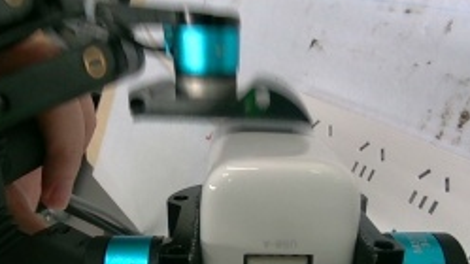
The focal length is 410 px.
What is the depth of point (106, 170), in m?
0.56
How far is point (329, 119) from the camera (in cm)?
27.5
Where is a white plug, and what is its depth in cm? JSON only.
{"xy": [280, 195], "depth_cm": 7.9}
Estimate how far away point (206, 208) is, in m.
0.08
